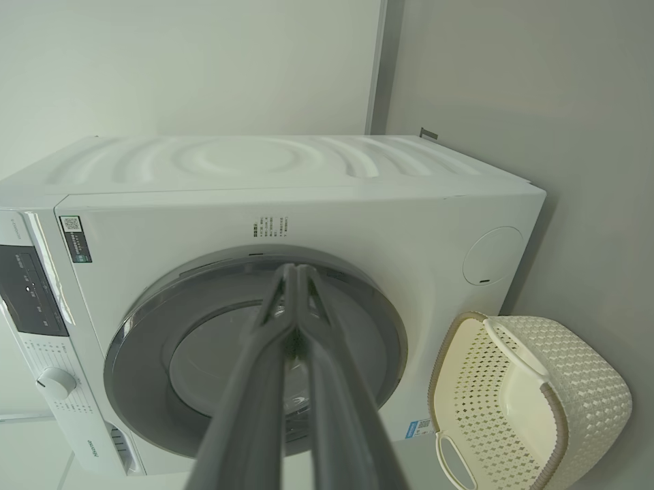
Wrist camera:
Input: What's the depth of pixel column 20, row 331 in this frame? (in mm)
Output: 408 mm.
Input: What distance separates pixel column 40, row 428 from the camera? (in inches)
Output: 40.2 in.
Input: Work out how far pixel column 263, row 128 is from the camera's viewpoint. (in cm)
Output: 89.4 cm.
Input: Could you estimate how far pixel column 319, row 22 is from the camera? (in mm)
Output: 819 mm.
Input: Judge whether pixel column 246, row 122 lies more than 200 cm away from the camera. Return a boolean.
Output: False
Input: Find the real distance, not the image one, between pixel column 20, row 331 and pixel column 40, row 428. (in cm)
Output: 98.8 cm.
